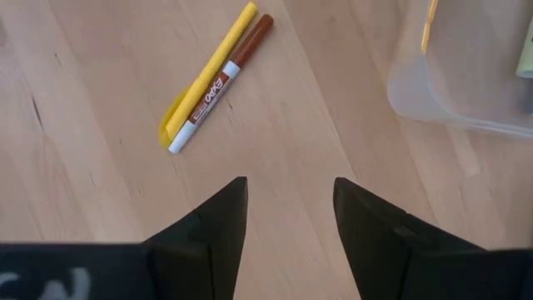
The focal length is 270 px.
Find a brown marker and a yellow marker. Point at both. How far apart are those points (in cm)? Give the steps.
Brown marker: at (221, 82), depth ~ 21.9 cm
Yellow marker: at (172, 121), depth ~ 22.2 cm
Gap in the image plane ~ 5.1 cm
Depth gap = 22.2 - 21.9 = 0.3 cm
Distance = sqrt(gap in the image plane**2 + depth gap**2) = sqrt(5.1**2 + 0.3**2) = 5.1 cm
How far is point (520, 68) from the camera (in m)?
0.197
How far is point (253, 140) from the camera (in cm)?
22.6
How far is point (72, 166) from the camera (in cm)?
23.8
